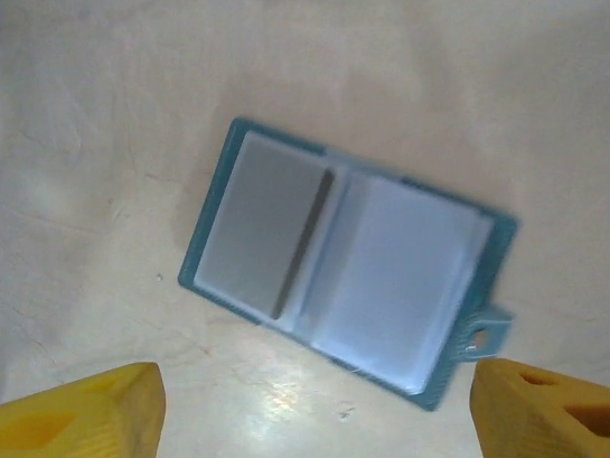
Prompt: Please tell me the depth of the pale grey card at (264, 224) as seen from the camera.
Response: 241 mm

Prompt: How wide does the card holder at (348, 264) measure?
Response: 99 mm

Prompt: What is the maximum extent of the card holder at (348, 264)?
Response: 174 mm

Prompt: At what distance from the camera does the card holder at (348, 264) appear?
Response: 223 mm

